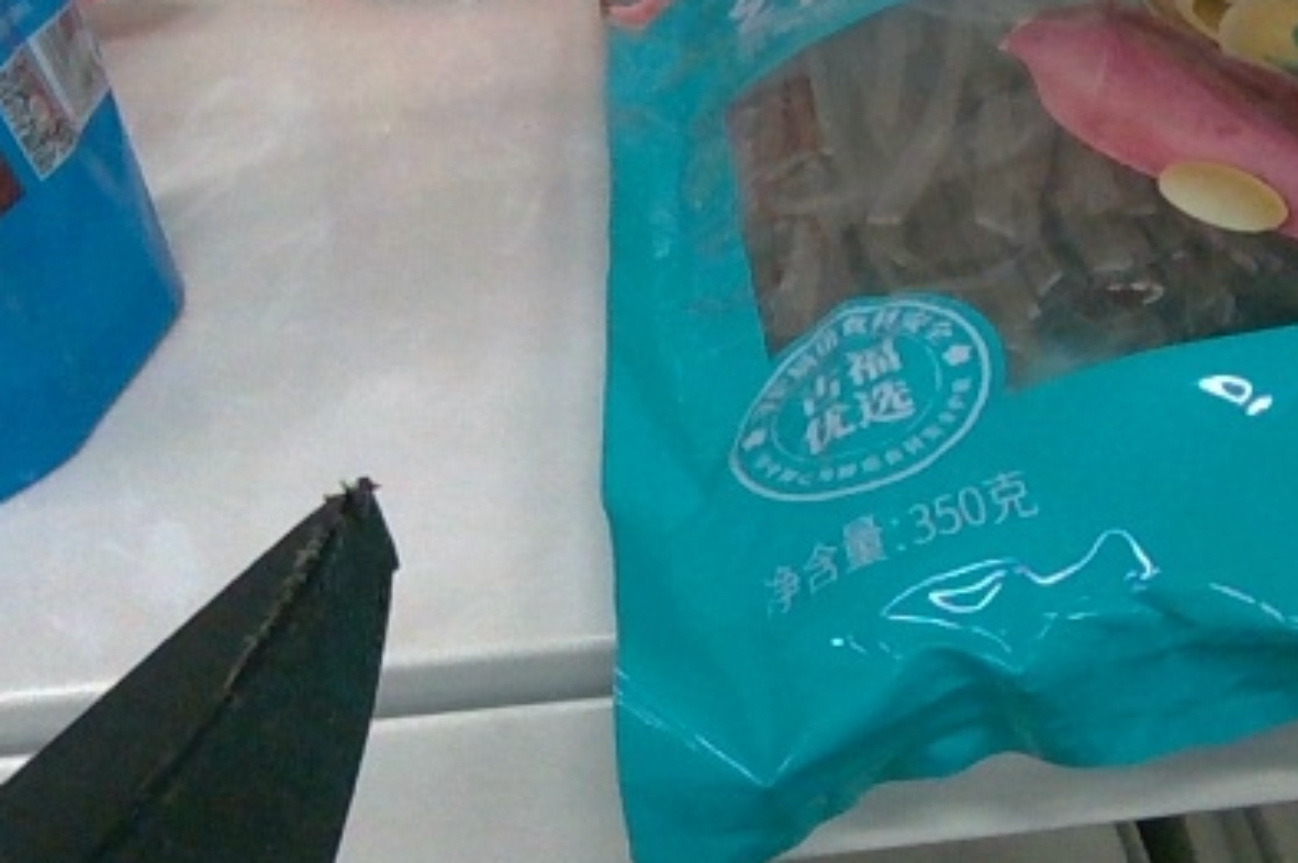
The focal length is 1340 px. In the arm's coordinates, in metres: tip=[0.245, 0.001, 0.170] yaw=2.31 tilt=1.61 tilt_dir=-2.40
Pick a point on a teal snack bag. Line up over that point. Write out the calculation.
Teal snack bag: at (1141, 317)
Going straight down, the gripper lands: below the picture
Gap right in the picture ≈ 0.041 m
Gap up in the picture ≈ 0.094 m
Picture right, in the arm's axes = (cos(yaw), sin(yaw)) = (cos(2.31), sin(2.31)) = (-0.674, 0.739)
Picture up, in the arm's axes = (-sin(yaw), cos(yaw)) = (-0.739, -0.674)
Move = gap right × picture right + gap up × picture up = 0.041 × (-0.674, 0.739) + 0.094 × (-0.739, -0.674) = (-0.097, -0.033) m
Target = tip + move = (0.245, 0.001) + (-0.097, -0.033) = (0.148, -0.032) m
Length of the move = √((-0.097)² + (-0.033)²) = 0.102 m
Lined up before moving (within 0.02 m)? 0.102 ≥ 0.02, so no
